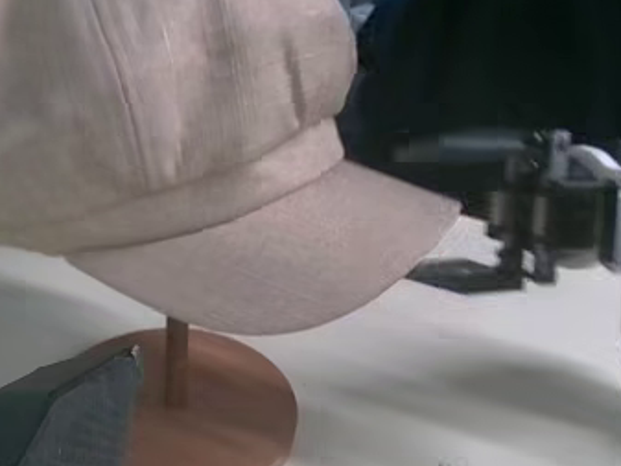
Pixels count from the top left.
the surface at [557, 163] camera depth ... 362 millimetres
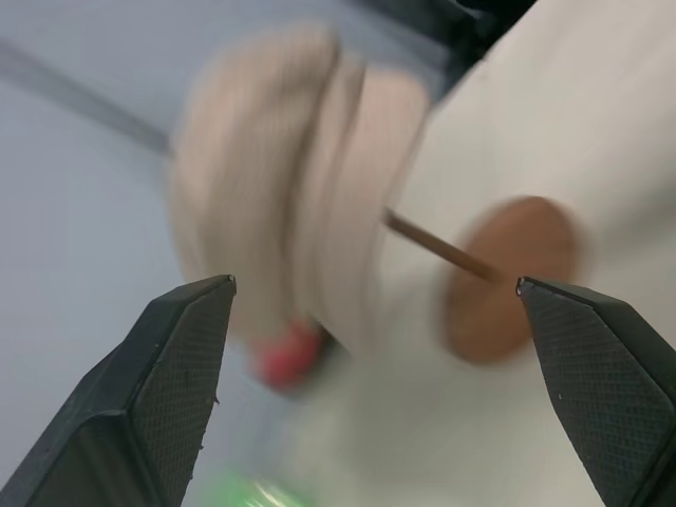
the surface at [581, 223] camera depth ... 267 millimetres
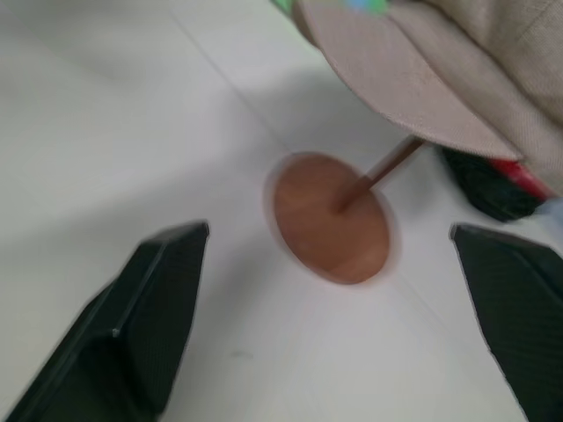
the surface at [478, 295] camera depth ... 88 millimetres
